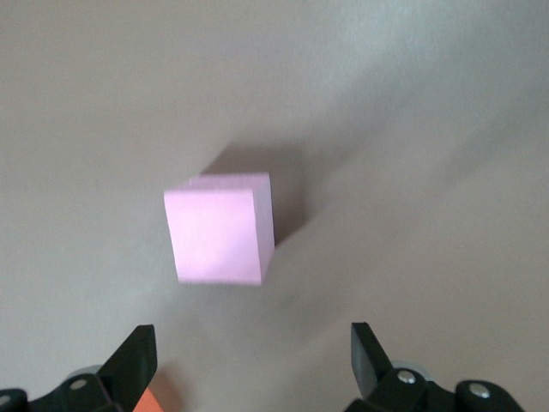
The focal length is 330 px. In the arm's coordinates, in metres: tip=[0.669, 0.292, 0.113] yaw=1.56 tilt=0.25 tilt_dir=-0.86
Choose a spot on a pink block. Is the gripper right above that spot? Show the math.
Pink block: pixel (220, 214)
Spot straight below the gripper: (287, 242)
Gap right in the image: about -0.036 m
Gap up in the image: about 0.040 m
Image right, in the arm's axes = (cos(yaw), sin(yaw)) = (cos(1.56), sin(1.56)) = (0.011, 1.000)
Image up, in the arm's axes = (-sin(yaw), cos(yaw)) = (-1.000, 0.011)
Move = gap right * image right + gap up * image up = -0.036 * (0.011, 1.000) + 0.040 * (-1.000, 0.011) = (-0.040, -0.036) m
Target = tip + move = (0.669, 0.292) + (-0.040, -0.036) = (0.629, 0.256) m
Distance to move = sqrt((-0.040)^2 + (-0.036)^2) = 0.054 m
Lined up (within 0.02 m)? 0.054 >= 0.02, so no
